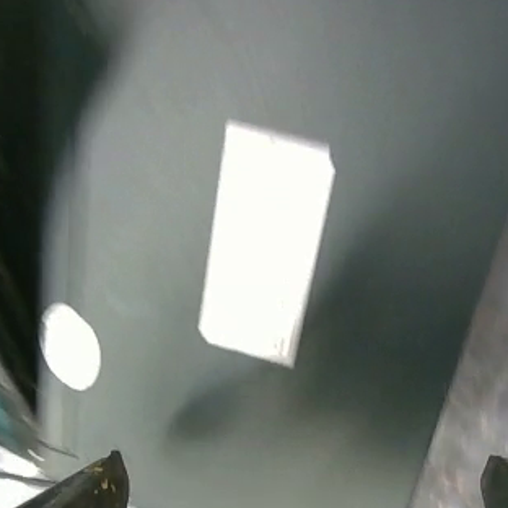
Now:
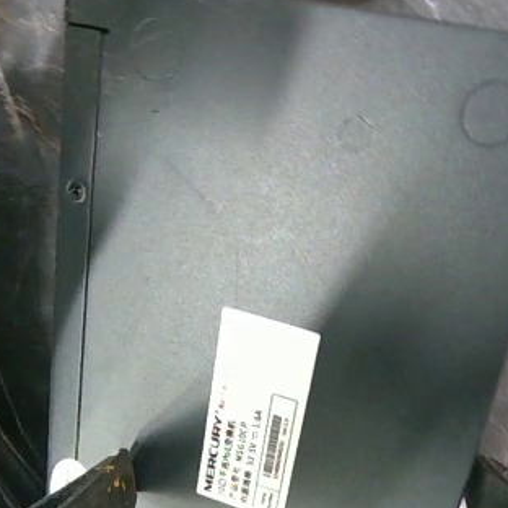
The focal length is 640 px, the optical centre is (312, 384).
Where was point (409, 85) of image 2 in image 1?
out of view
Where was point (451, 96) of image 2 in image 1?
out of view
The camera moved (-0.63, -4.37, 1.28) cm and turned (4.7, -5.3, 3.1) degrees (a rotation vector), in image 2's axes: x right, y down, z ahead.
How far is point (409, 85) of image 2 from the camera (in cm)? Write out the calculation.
In image 1: out of view, so can't triangulate
Estimated depth ≈ 10.6 cm
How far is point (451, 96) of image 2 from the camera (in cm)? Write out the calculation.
In image 1: out of view, so can't triangulate
Estimated depth ≈ 10.4 cm
